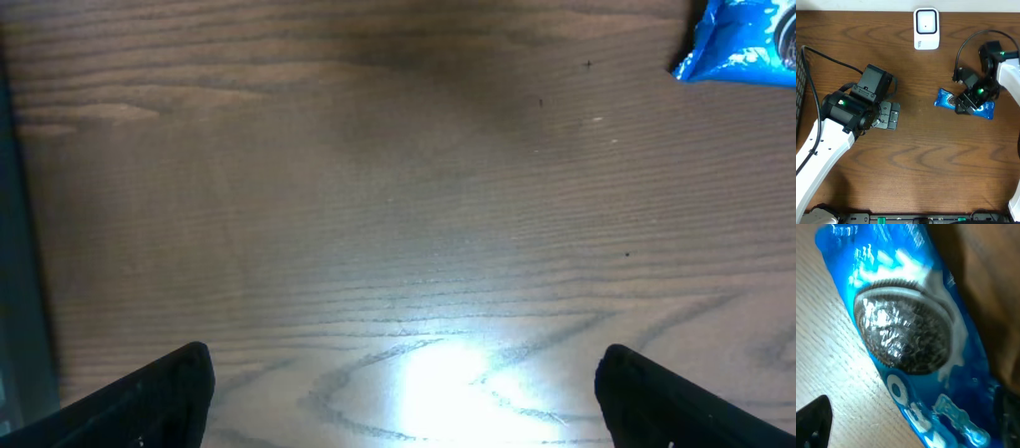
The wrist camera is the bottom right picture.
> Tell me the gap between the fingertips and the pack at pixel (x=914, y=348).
3.0 centimeters
